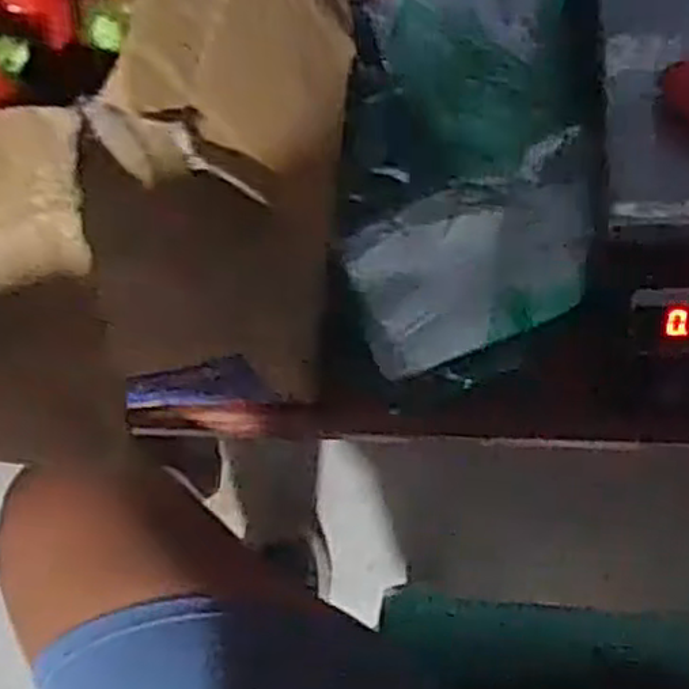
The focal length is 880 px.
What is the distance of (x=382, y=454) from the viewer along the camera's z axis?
0.997m

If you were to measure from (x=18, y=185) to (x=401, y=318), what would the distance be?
1.005ft

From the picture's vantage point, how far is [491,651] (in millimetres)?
482

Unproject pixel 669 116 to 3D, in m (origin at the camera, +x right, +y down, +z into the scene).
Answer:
(0.180, -0.124, 0.492)

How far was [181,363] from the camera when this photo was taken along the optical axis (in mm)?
474

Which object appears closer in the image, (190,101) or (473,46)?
(190,101)

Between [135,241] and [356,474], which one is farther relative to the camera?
[356,474]

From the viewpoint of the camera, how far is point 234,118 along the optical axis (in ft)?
1.216

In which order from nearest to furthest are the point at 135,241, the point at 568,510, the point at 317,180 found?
the point at 135,241
the point at 317,180
the point at 568,510

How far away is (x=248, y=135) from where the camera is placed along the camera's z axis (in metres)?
0.379

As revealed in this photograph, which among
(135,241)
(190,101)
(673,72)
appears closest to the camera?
(190,101)

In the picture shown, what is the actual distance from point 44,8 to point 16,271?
0.324 feet

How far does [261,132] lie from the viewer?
387 mm

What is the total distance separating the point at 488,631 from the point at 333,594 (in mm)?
483

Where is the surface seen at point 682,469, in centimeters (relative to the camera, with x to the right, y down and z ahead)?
(36.9, 13.5, 91.4)

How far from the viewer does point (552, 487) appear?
3.039 feet

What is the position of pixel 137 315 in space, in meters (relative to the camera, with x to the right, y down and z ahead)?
(-0.089, -0.009, 0.430)

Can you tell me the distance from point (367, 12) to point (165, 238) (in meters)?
0.314

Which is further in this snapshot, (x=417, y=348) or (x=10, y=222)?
(x=417, y=348)

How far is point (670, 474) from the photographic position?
915 millimetres

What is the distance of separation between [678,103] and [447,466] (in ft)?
1.726

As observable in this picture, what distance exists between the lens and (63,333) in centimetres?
38.2

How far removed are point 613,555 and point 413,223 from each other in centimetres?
50.6
